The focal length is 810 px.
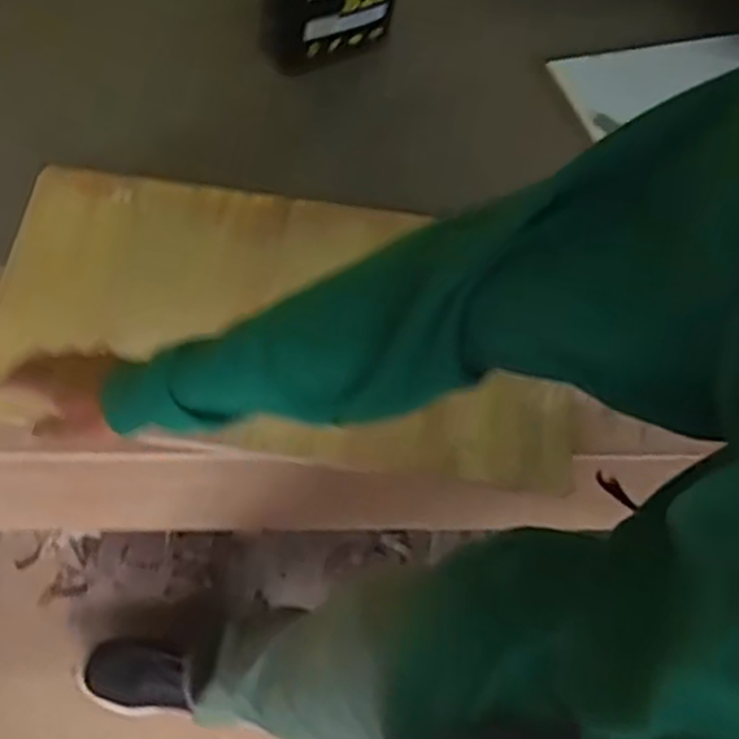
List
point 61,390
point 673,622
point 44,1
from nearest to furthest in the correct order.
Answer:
point 673,622 → point 61,390 → point 44,1

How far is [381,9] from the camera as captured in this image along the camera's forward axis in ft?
3.28

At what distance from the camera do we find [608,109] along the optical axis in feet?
3.49

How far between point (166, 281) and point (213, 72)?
0.863 feet

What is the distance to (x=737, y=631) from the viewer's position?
0.25 metres

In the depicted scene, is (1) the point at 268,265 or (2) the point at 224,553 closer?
(1) the point at 268,265

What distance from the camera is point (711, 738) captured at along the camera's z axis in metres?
0.29

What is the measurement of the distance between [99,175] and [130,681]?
730 millimetres

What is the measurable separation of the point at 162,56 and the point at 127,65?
46 mm

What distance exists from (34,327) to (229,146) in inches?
13.33

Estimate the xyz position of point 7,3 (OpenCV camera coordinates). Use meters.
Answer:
(-0.418, -0.422, 0.834)

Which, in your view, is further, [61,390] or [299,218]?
[299,218]

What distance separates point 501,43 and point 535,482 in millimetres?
618

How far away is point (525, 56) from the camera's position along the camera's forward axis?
1104 millimetres

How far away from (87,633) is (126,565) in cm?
11.3

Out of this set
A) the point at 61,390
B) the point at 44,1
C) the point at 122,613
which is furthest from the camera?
the point at 122,613

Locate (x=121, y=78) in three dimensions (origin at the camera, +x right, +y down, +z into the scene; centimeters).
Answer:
(-30.6, -35.9, 91.9)

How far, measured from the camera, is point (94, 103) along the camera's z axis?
939mm

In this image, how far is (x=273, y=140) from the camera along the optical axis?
99.9 centimetres

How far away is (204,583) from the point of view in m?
1.41

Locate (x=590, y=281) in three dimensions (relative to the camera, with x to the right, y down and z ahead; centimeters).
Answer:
(8.4, -3.9, 33.1)

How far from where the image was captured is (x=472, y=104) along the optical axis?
42.18 inches
